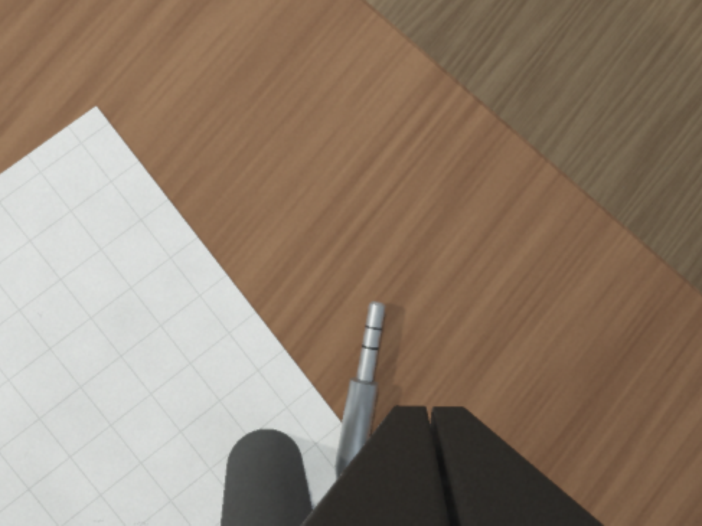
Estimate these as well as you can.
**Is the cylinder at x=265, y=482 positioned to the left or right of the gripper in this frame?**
left

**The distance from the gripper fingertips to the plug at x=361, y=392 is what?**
17.2 cm

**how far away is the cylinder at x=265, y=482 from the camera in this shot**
22.4 cm

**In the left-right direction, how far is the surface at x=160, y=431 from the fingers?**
left 8.4 cm

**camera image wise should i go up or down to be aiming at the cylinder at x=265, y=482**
down

